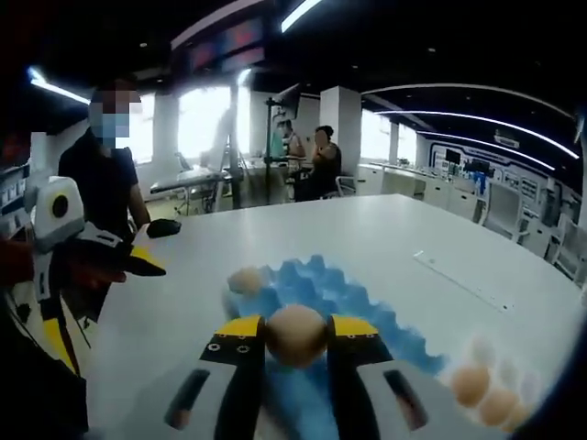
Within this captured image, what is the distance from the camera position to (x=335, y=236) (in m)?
0.444

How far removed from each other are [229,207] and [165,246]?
6.820ft

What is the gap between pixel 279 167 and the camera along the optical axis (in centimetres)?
203.0

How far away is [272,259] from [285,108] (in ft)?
5.562

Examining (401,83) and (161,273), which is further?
(401,83)

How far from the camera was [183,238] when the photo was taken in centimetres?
39.8

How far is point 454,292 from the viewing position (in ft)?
0.767

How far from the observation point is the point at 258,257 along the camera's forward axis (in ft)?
1.133

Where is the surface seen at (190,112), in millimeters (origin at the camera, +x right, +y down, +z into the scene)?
(-2331, -2524, 3240)

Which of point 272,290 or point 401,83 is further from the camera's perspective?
point 401,83

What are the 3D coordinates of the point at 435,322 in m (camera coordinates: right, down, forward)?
(0.189, 0.130, 0.187)

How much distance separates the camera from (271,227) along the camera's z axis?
0.477 m

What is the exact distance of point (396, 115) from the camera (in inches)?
198.60

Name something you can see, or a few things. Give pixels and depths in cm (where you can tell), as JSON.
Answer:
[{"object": "tan egg", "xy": [294, 335], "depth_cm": 9.7}, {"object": "white table", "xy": [385, 229], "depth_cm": 48.7}, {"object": "blue egg tray", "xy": [354, 291], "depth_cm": 21.6}, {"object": "white tray", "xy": [477, 357]}]

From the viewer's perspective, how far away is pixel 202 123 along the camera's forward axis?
136.29 inches

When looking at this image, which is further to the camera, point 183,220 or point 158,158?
point 158,158

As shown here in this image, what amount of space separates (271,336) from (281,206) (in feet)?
1.875

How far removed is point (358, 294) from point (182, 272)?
0.276 meters
